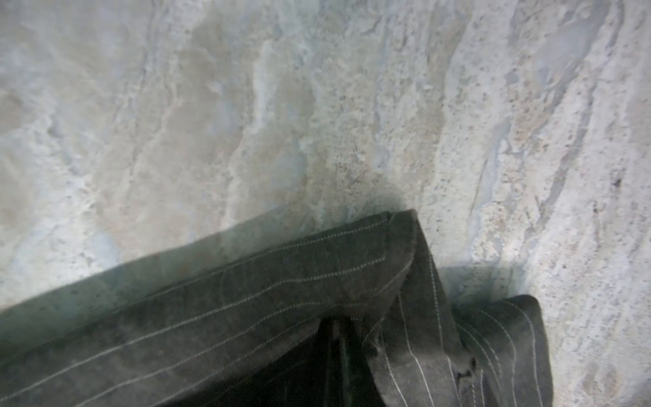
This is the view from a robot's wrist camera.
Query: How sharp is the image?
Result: Somewhat soft and slightly blurry.
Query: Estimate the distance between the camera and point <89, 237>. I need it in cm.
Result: 8.3 centimetres
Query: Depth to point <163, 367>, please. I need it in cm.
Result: 7.4 centimetres
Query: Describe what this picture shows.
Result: A folded, dark grey pinstriped cloth lies on a pale, streaky stone-like surface, with a dark pointed shape in front of it at the bottom edge.
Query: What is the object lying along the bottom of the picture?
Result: It is a piece of dark grey fabric with thin pale stripes.
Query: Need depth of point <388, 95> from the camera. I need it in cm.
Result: 7.8 centimetres
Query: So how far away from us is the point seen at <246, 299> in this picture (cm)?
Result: 7.4 centimetres
